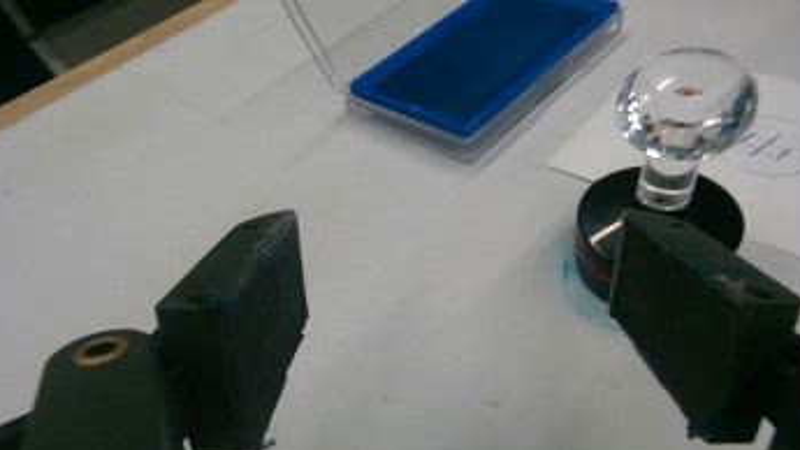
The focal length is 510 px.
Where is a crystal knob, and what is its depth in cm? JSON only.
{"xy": [687, 96], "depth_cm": 12.8}
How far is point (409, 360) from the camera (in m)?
0.175
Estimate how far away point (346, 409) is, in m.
0.167
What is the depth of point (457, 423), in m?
0.158
